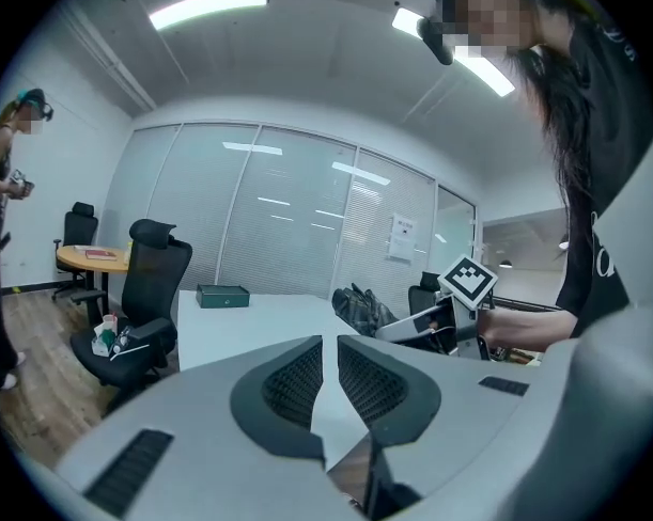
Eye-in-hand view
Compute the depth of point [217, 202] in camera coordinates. 130.7 centimeters.
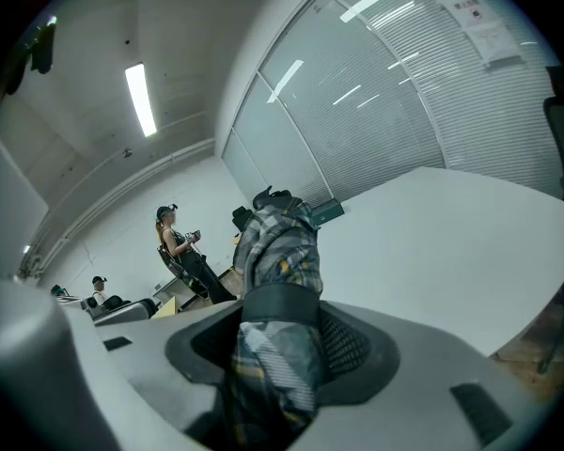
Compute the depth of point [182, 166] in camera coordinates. 255.2 centimeters.
